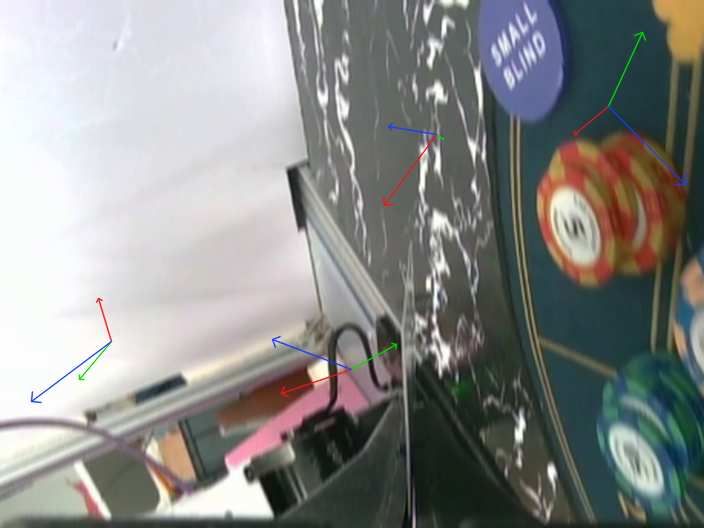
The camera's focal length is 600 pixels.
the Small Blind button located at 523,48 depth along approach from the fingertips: 121 millimetres
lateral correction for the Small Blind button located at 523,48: right
